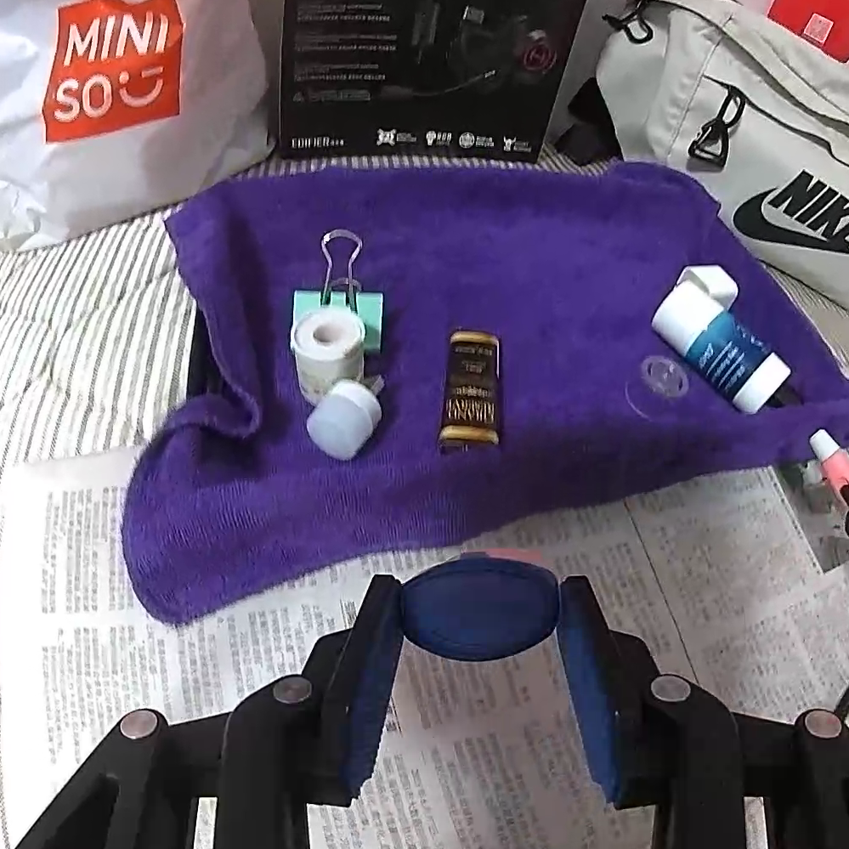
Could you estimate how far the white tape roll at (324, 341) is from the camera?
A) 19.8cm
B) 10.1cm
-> A
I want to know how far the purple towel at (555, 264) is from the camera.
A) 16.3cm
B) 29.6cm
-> B
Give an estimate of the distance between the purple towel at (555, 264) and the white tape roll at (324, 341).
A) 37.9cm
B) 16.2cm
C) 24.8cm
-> B
